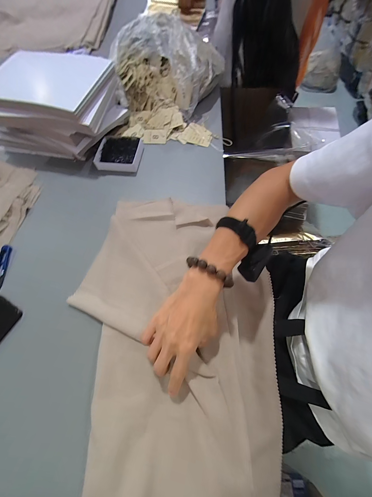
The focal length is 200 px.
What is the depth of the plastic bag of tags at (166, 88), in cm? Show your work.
Endpoints: (165, 12), (165, 143)
Actual size: about 36.4 cm
Size in pixels = 143 - 12 = 131 px
Distance = focal length * actual size / size in pixels = 200 * 36.4 / 131 = 55.6 cm
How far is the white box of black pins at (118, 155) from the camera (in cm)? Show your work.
Endpoints: (95, 155), (142, 155)
Actual size: about 12.5 cm
Size in pixels = 142 - 95 = 47 px
Distance = focal length * actual size / size in pixels = 200 * 12.5 / 47 = 53.2 cm
